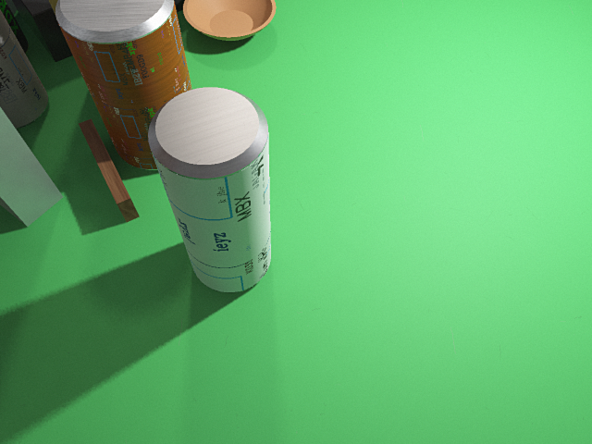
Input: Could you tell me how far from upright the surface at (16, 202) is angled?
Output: 0°.
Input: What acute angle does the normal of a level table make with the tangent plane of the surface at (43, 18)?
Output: 1°.
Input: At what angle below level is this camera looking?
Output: 59°.
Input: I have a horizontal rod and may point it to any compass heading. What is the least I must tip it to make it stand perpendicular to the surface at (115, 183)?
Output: 90°.
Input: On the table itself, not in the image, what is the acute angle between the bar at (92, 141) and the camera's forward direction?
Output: 34°.
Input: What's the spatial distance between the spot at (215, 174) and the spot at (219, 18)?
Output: 305 millimetres.
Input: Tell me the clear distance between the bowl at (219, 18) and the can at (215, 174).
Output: 175 millimetres.
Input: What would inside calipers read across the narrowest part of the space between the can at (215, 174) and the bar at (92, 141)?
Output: 48 millimetres.
